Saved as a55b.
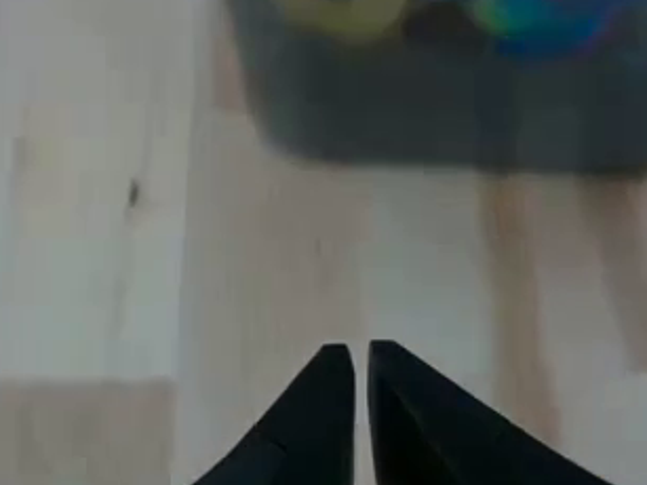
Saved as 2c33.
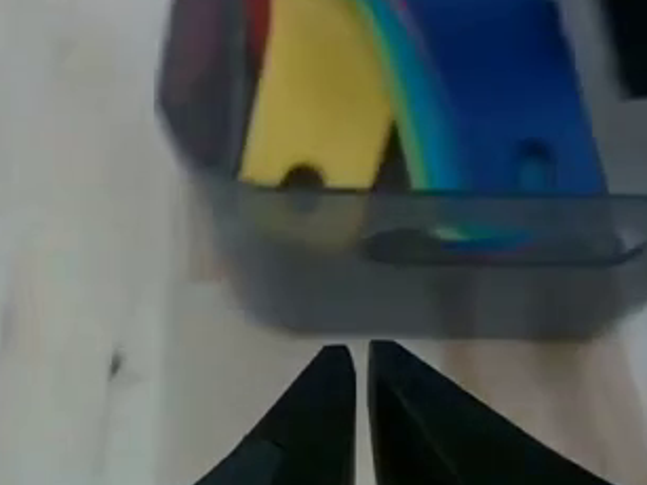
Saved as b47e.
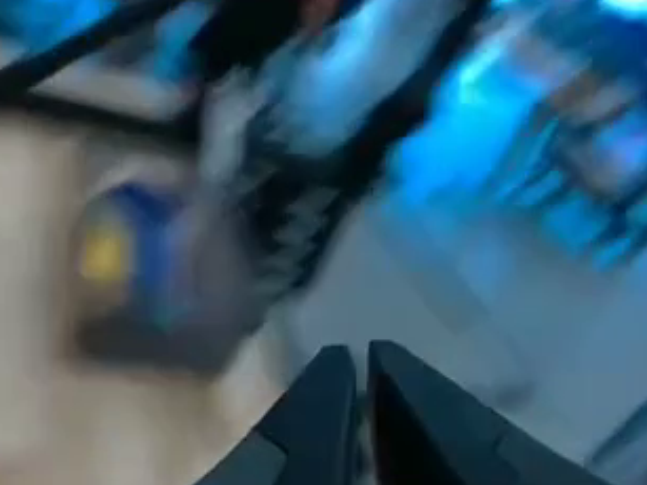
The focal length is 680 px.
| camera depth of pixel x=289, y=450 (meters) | 0.068 |
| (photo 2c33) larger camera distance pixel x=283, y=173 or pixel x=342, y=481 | pixel x=283, y=173 |
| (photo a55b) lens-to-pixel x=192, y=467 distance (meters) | 0.149 |
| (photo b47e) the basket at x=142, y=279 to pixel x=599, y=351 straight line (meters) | 2.288 |
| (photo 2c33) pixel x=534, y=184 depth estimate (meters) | 0.148 |
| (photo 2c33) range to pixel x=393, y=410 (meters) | 0.085 |
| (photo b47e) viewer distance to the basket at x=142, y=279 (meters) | 0.447 |
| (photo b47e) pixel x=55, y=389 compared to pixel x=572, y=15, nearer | pixel x=55, y=389 |
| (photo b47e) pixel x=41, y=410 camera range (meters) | 0.402 |
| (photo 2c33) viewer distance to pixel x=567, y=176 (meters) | 0.148 |
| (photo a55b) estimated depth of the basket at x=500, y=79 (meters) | 0.152 |
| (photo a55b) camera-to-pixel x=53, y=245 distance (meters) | 0.169 |
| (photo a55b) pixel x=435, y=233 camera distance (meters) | 0.175 |
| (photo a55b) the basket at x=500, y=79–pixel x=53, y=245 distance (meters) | 0.114 |
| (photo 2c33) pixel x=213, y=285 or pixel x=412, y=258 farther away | pixel x=213, y=285 |
